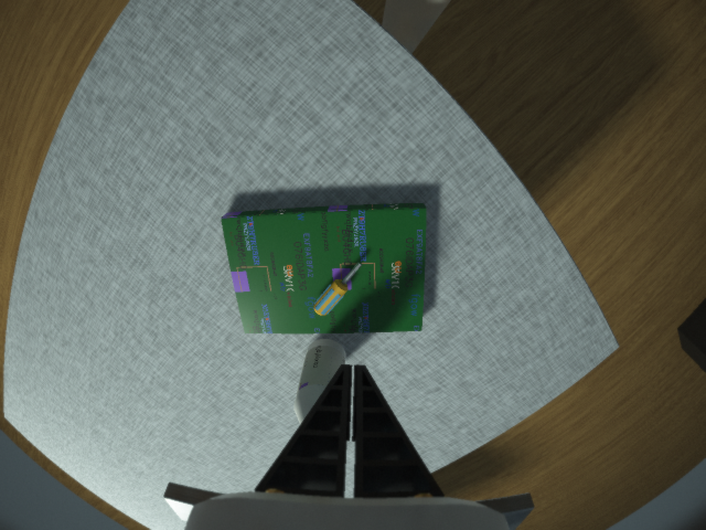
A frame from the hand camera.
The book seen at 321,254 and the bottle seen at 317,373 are 13.8 centimetres apart.
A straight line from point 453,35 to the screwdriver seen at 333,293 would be 93.1 centimetres long.
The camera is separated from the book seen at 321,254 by 38.5 centimetres.
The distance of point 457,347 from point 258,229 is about 30.1 centimetres.
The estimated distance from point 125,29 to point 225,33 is 14.6 centimetres.
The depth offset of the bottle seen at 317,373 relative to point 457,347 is -6.4 centimetres.
